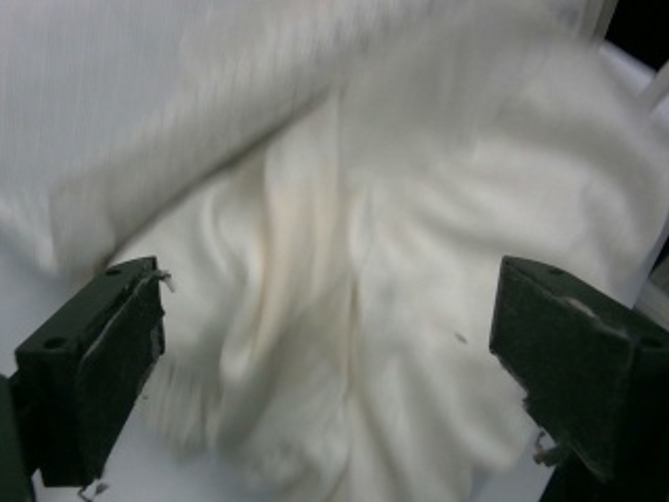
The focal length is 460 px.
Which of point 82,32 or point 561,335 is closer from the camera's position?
point 561,335

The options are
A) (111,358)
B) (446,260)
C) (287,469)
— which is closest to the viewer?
(111,358)

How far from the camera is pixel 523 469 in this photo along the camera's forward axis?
22.0 centimetres

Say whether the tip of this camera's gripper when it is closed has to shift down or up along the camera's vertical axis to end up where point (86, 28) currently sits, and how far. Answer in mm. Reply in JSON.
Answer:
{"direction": "up", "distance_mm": 146}

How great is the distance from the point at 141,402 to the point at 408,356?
12.3cm

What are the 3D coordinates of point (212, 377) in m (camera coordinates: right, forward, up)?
(-0.053, 0.191, -0.055)

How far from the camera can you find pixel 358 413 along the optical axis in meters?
0.207

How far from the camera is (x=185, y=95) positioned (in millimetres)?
263

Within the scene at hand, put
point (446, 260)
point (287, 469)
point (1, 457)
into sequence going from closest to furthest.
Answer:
point (1, 457) < point (287, 469) < point (446, 260)

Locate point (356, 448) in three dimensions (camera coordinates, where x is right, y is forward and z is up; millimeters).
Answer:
(9, 199, -86)

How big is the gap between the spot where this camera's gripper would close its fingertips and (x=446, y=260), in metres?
0.131

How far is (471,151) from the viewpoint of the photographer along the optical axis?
29.3 cm

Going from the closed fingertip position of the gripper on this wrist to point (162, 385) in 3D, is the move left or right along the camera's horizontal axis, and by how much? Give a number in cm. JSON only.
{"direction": "left", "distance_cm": 7.3}

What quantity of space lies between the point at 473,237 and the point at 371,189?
6.1 cm

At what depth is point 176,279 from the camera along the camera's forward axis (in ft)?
0.651

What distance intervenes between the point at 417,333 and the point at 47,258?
0.590ft

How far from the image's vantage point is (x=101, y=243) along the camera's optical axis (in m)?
0.205

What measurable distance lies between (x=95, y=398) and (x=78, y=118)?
221 millimetres

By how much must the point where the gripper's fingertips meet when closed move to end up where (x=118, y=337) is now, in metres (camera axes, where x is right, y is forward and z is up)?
(-0.036, -0.040, -0.007)

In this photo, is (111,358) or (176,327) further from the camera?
(176,327)

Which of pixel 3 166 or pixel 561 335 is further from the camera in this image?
pixel 3 166

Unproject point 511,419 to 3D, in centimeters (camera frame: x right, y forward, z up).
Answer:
(8.4, 22.4, -8.0)

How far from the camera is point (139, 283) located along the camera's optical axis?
0.086 meters

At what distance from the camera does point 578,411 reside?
7.0 cm

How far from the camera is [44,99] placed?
23.5 cm

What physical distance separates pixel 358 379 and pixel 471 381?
0.185 ft
